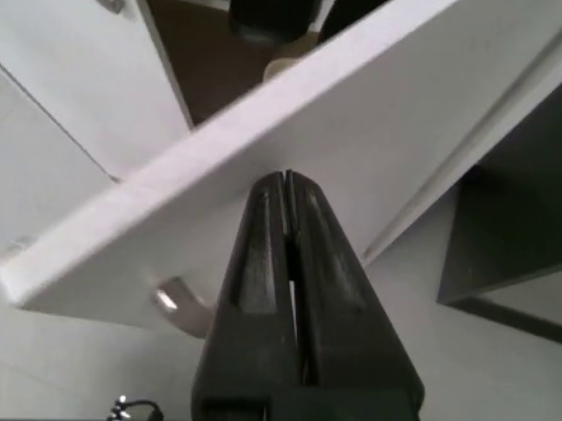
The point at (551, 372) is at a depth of 89.5 cm.
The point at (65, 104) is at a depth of 58.5 cm.
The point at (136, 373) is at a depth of 92.8 cm.
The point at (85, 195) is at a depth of 102.4 cm.
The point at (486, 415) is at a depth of 87.3 cm.
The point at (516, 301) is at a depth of 73.0 cm.
